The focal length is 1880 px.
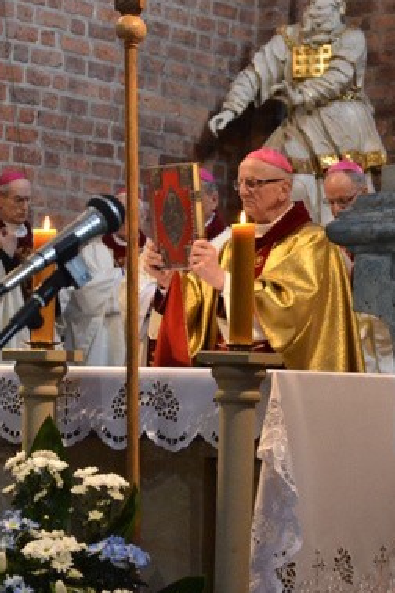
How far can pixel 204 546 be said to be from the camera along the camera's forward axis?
546 cm

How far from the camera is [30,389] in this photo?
547cm

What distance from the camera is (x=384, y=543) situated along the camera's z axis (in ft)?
18.9

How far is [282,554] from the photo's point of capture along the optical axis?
208 inches

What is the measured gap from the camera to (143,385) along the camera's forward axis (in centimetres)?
550

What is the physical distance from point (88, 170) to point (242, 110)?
4.08 feet

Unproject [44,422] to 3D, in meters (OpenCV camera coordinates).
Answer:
(-0.42, 0.35, 5.21)

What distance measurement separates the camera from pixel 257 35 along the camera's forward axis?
12.5 m

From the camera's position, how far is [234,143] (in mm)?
12156

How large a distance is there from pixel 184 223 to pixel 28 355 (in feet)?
2.76

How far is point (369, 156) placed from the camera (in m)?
11.3

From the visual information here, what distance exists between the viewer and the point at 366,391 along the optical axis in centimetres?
567

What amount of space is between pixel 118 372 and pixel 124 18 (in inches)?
41.3

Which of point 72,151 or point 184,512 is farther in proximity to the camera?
point 72,151

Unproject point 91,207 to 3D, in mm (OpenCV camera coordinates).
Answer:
(-189, -159, 3372)

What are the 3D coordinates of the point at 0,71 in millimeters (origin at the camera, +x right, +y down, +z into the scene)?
(-1106, -1264, 10567)

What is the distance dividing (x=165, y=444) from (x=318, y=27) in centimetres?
646

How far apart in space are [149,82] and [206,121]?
0.57m

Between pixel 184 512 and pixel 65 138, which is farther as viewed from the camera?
pixel 65 138

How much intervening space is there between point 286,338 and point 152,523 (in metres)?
0.89

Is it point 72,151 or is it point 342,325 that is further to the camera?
point 72,151
